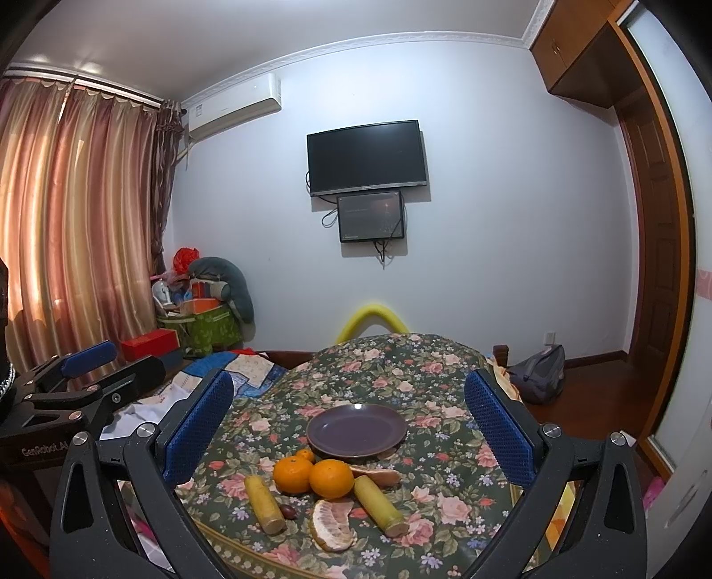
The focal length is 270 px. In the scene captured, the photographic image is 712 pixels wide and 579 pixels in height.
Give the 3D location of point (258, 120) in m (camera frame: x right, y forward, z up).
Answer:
(-0.677, 1.698, 1.322)

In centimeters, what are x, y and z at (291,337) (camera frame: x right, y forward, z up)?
(-40.1, 192.5, -30.0)

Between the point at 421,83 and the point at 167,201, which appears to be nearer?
the point at 421,83

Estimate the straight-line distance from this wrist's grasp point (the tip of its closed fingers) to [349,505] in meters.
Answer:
0.316

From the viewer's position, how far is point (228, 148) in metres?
1.791

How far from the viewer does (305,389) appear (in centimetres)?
75.0

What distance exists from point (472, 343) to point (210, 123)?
2528 mm

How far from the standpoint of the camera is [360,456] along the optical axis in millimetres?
402

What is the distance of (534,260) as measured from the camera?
1.464 m

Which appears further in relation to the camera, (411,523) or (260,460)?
(260,460)

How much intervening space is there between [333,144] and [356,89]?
0.482 m

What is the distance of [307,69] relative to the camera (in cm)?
153.5

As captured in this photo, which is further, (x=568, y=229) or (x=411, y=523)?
(x=568, y=229)

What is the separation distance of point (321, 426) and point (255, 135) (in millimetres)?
1998

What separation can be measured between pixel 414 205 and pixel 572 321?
54.82 inches

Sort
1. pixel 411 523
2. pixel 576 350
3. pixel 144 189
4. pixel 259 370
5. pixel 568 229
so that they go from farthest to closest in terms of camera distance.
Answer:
pixel 144 189, pixel 576 350, pixel 568 229, pixel 259 370, pixel 411 523

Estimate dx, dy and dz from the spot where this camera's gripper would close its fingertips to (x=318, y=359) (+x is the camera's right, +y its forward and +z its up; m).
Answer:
(-0.106, 0.831, -0.192)

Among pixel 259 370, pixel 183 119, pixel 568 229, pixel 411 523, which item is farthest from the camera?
pixel 183 119

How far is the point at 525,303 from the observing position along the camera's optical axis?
1528mm

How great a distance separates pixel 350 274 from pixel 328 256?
0.600 feet

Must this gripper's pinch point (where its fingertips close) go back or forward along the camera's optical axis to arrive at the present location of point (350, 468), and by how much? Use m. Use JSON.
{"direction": "forward", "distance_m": 0.216}

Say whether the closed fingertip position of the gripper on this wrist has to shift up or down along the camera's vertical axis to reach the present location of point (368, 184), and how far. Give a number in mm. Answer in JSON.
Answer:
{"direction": "up", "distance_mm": 702}

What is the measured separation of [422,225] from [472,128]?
754 millimetres

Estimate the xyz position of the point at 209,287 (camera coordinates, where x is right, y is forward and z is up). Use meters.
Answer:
(-0.975, 1.776, 0.052)

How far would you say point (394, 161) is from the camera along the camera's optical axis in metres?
1.499

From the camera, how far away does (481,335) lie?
5.365 ft

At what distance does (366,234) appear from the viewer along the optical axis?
1.612 m
